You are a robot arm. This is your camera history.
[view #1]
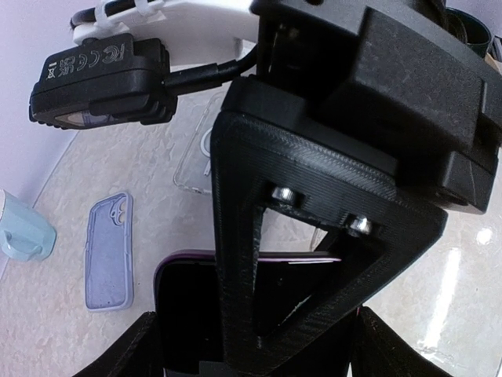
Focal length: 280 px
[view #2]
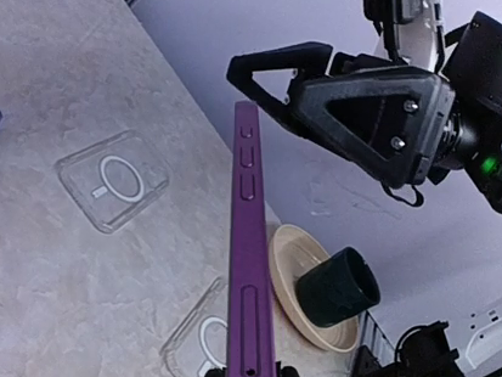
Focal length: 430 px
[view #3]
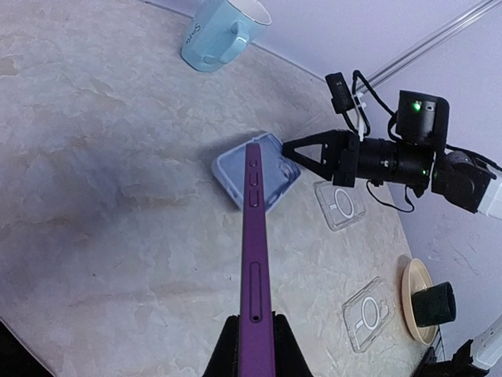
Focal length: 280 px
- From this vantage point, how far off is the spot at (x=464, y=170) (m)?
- Around 0.266 m
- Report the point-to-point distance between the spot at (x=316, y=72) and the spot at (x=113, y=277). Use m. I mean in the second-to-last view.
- Around 0.228 m
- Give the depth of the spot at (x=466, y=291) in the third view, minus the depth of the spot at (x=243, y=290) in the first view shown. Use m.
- 0.471 m
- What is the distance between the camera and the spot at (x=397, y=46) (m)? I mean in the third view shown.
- Around 0.622 m
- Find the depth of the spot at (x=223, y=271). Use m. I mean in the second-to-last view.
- Around 0.473 m
